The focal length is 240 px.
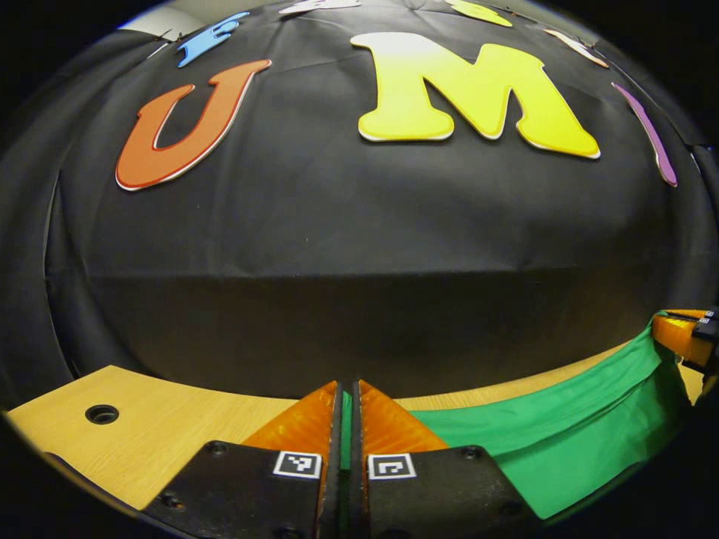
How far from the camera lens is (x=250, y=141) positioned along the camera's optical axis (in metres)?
0.186

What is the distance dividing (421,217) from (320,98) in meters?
0.182

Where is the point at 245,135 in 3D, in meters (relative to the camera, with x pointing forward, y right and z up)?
(0.187, -0.114, 0.156)

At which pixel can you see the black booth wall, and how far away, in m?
(356,247), 0.181 m

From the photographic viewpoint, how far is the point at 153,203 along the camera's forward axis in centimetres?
18.7

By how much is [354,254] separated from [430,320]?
8.8cm

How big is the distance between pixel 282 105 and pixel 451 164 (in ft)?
0.613

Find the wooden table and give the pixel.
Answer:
(160,427)

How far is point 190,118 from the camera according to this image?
198 mm

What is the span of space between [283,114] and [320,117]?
4.1cm

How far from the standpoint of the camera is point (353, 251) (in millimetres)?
181

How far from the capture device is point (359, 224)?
0.600ft

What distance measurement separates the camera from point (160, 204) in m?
0.187

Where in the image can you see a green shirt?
[550, 442]

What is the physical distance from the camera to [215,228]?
18.4cm

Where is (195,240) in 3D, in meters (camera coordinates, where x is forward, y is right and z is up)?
(0.185, -0.152, 0.031)

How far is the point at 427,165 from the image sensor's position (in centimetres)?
18.4
